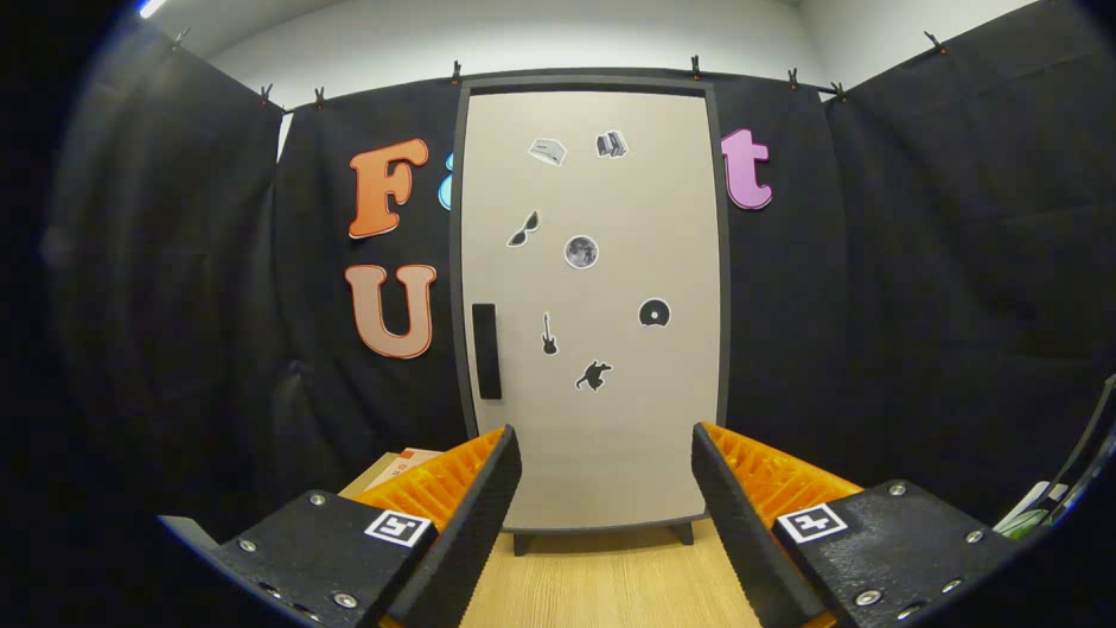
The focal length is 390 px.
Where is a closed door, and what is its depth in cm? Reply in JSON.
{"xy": [594, 302], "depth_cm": 52.5}
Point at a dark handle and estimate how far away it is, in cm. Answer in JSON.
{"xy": [488, 351], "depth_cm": 48.8}
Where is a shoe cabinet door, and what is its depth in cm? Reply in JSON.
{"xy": [599, 182], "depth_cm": 53.2}
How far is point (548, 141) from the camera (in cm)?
51.9
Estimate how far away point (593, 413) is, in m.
0.515
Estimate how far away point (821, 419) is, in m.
1.016
